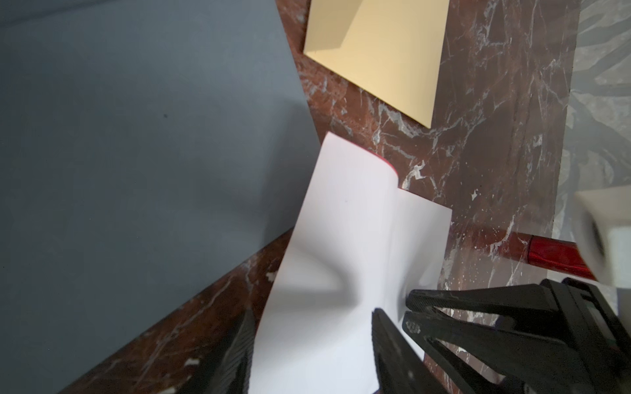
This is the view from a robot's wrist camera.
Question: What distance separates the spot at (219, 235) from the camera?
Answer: 87mm from the camera.

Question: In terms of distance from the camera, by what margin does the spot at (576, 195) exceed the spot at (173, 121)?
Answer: The spot at (576, 195) sits 396mm further back.

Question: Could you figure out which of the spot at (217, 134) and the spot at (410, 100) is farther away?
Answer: The spot at (410, 100) is the farther one.

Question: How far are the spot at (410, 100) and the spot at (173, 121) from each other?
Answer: Around 136mm.

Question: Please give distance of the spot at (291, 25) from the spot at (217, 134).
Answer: Looks like 56mm.

